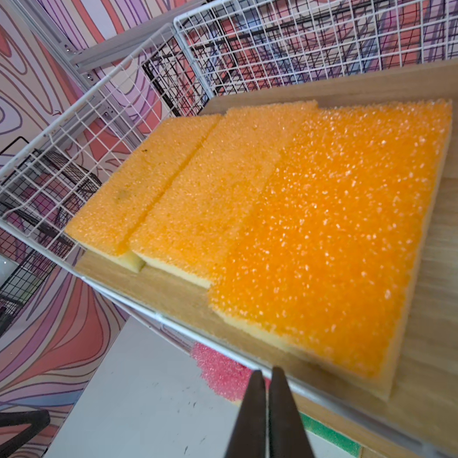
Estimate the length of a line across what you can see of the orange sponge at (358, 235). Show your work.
True size ~ 7.0 cm
Edges: (253, 211), (420, 250)
Size in the image = sqrt((420 - 253)**2 + (250 - 211)**2) = 171 px
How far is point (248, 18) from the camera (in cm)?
22.7
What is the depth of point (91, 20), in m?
0.566
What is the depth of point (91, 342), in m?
0.749
